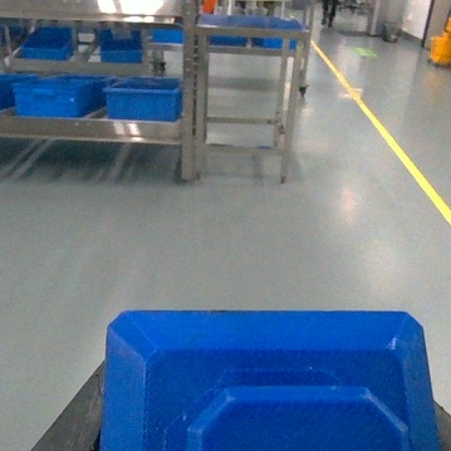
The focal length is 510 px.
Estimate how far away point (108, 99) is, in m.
2.416
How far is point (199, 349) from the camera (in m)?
0.065
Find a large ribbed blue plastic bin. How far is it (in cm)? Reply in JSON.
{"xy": [255, 426], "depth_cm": 6.2}
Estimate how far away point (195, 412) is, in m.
0.063
